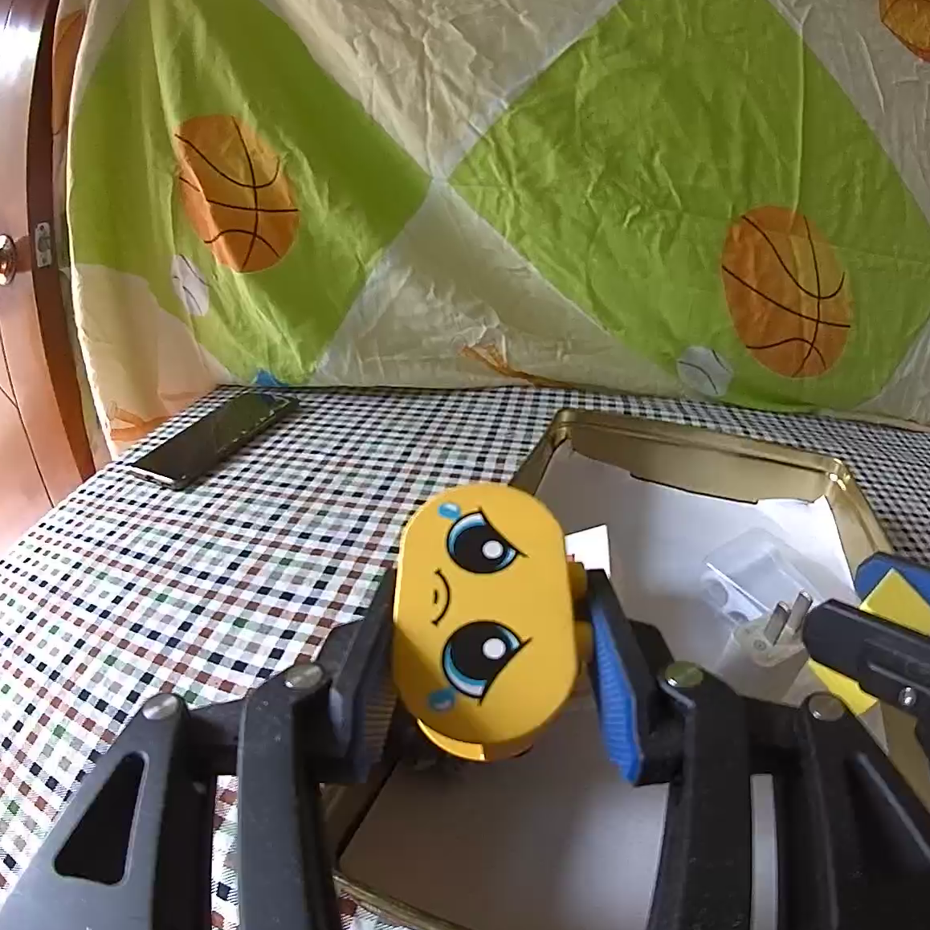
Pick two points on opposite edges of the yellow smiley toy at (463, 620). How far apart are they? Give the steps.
Actual size: about 3.7 cm
Endpoints: (394, 619), (575, 624)
Size in the image = sqrt((575 - 394)^2 + (624 - 619)^2) = 181 px
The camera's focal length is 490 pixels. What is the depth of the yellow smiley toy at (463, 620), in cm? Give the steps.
Distance from the camera = focal length * actual size / size in the image = 490 * 3.7 / 181 = 10.0 cm
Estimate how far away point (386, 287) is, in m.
0.408
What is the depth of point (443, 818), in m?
0.123
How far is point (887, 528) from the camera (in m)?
0.276
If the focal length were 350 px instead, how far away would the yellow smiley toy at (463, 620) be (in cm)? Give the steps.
Distance from the camera = focal length * actual size / size in the image = 350 * 3.7 / 181 = 7.2 cm
